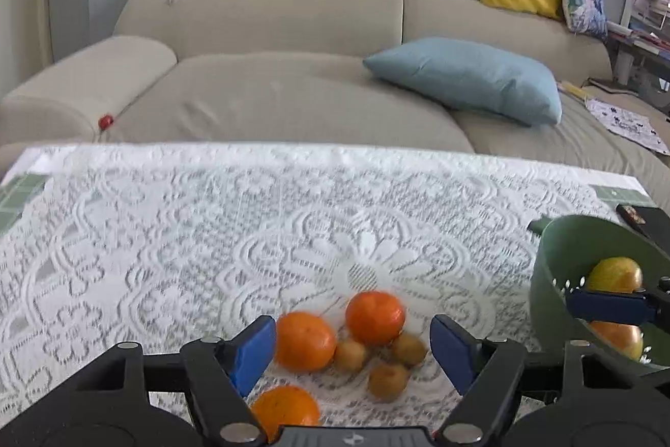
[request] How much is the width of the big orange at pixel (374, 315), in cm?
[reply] The real-world width of the big orange at pixel (374, 315) is close to 4.5 cm.
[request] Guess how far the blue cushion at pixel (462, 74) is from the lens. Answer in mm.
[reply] The depth of the blue cushion at pixel (462, 74) is 739 mm.
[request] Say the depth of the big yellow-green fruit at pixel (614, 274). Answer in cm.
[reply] The big yellow-green fruit at pixel (614, 274) lies at roughly 31.3 cm from the camera.
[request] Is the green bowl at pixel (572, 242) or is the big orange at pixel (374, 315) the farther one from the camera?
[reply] In this photo, of the green bowl at pixel (572, 242) and the big orange at pixel (374, 315), the more distant one is the green bowl.
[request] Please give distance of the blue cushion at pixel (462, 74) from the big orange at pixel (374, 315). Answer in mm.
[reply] As the crow flies, the blue cushion at pixel (462, 74) to the big orange at pixel (374, 315) is 648 mm.
